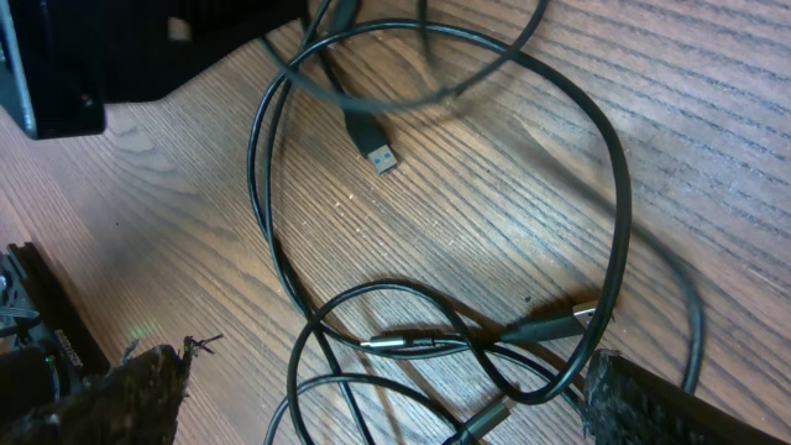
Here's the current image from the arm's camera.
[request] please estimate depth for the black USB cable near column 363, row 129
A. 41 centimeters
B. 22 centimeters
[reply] B.
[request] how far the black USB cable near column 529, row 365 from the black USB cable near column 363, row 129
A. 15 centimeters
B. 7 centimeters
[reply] A.
